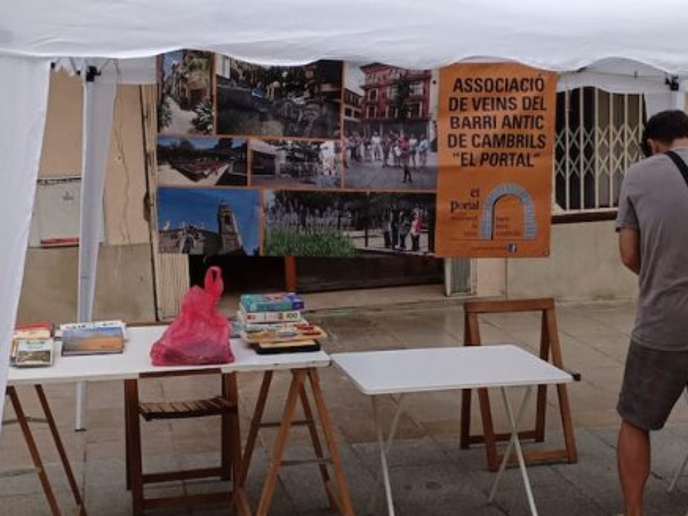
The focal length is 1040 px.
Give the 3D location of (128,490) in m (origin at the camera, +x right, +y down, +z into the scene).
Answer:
(-0.96, 1.03, 4.65)

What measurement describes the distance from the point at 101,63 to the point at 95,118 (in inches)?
11.7

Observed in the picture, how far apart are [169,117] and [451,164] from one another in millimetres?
1228

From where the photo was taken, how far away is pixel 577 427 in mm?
5567

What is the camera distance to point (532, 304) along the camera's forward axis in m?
4.90

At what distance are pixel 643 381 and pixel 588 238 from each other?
550 cm

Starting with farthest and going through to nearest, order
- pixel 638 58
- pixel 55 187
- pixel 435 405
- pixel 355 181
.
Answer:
pixel 55 187 > pixel 435 405 > pixel 355 181 > pixel 638 58

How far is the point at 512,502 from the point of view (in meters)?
4.45

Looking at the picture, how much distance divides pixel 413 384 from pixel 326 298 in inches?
212

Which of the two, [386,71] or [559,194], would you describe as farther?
[559,194]

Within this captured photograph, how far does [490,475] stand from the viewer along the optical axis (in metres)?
4.77

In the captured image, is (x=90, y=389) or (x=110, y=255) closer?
(x=90, y=389)

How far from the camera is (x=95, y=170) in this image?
204 inches

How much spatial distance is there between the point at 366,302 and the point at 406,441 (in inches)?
150

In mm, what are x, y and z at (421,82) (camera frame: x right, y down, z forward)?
(328, -744, 4411)

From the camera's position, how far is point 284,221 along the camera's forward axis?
4.44 metres

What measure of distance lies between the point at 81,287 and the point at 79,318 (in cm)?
16

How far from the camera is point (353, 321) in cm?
854

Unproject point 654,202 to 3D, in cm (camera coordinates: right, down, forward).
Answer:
(111, -20, 368)

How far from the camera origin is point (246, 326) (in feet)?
13.3

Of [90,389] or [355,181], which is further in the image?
[90,389]

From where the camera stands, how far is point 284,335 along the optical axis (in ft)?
12.9

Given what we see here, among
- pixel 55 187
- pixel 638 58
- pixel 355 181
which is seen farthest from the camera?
pixel 55 187
